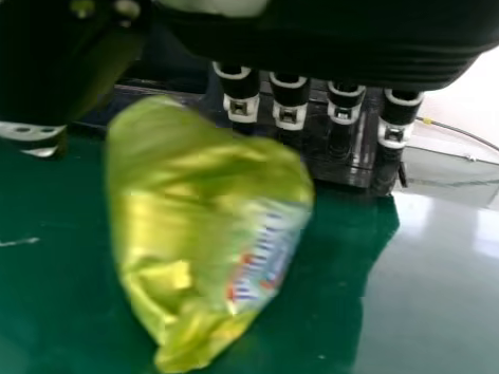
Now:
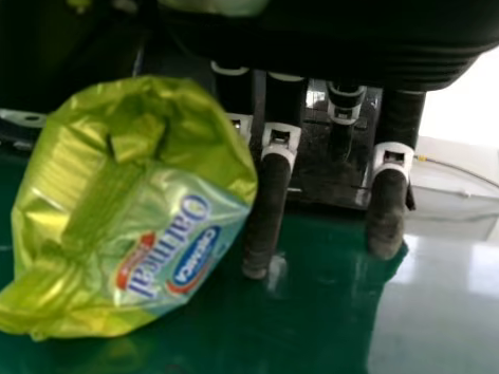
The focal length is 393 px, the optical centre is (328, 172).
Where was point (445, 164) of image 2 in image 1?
[451, 128]
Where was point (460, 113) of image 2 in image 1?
[469, 77]
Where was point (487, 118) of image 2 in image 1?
[497, 83]
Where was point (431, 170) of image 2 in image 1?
[437, 133]
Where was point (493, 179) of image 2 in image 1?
out of view
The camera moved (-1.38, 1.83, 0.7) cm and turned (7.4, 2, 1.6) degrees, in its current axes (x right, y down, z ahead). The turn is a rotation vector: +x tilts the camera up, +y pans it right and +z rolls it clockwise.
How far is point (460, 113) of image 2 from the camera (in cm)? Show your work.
Match in image 1: (469, 77)
Lens distortion: too large to triangulate
Depth by eye ~ 70.6 cm
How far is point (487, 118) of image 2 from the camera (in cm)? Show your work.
Match in image 1: (497, 83)
Lens distortion: too large to triangulate
Depth by eye ~ 69.8 cm
